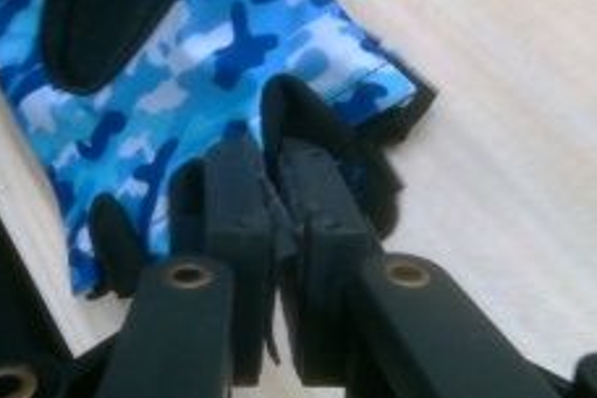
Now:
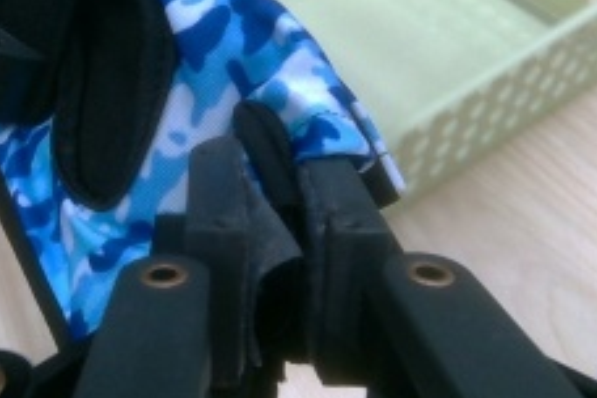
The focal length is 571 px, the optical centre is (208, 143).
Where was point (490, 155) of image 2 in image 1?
out of view
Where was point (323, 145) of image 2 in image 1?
moved
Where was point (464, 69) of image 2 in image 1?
out of view
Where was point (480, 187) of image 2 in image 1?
out of view
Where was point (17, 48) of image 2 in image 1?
moved
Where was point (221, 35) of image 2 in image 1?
moved
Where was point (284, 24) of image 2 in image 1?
moved
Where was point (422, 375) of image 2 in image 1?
on the gripper
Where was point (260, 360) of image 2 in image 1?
on the gripper
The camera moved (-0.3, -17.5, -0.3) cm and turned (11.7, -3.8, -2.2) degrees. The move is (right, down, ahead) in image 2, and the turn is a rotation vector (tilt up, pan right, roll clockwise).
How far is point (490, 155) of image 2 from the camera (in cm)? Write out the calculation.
Same point in image 1: out of view, so can't triangulate
Depth: about 27.9 cm
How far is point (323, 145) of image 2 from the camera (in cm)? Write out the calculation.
Same point in image 1: it moved, so can't triangulate
Depth: about 8.5 cm
